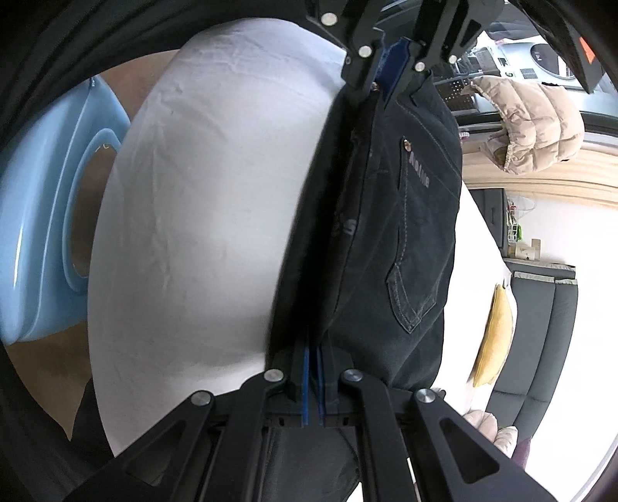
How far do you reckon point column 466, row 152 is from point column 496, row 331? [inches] 42 inches
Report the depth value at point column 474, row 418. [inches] 35 inches
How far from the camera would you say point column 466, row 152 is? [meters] 1.11 meters
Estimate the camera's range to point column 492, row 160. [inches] 36 inches
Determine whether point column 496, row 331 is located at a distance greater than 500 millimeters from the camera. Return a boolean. true
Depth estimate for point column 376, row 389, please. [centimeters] 7 centimeters
